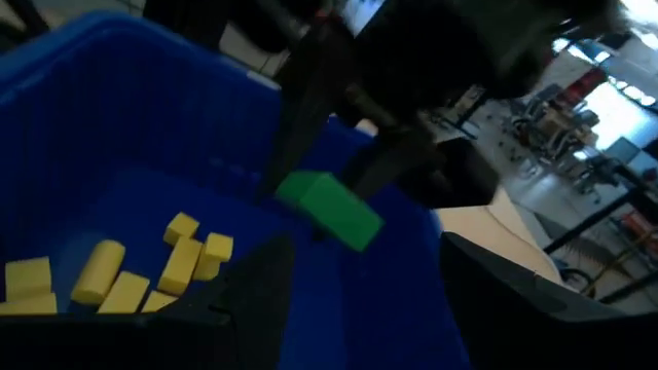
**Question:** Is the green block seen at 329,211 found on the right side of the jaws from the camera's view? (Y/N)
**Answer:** N

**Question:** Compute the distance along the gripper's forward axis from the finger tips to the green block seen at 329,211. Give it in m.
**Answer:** 0.018 meters

